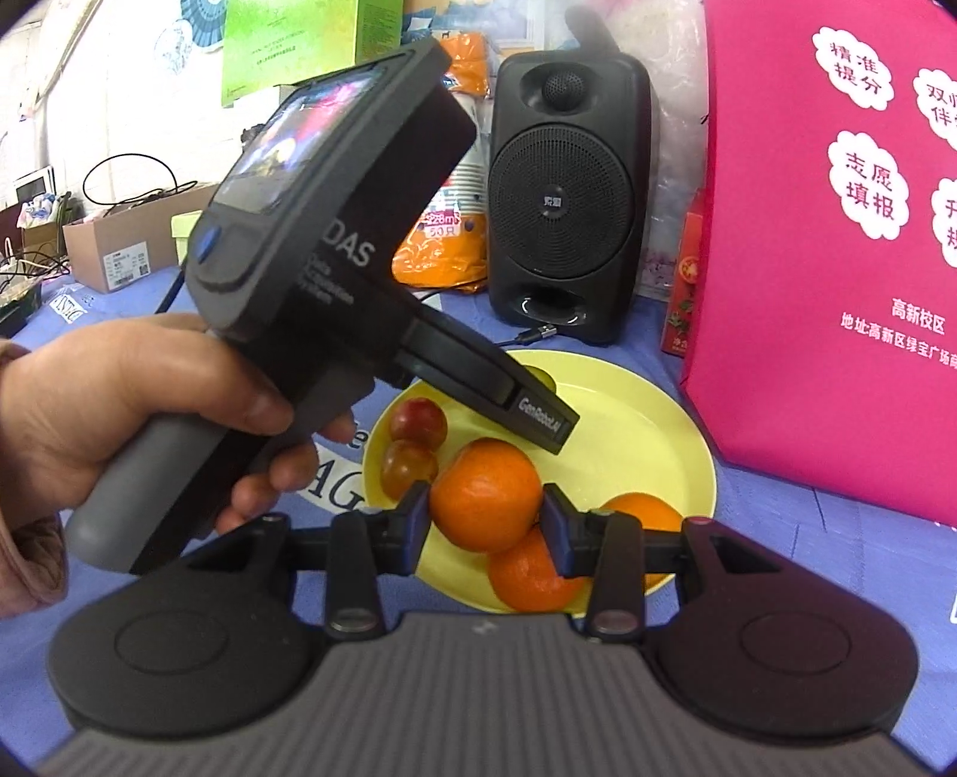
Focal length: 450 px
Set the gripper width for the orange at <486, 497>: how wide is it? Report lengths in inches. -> 1.4 in
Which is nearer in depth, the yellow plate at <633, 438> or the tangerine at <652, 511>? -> the tangerine
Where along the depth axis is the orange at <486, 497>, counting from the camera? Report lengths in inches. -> 4.9 in
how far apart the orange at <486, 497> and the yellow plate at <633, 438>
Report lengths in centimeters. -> 16.0 cm
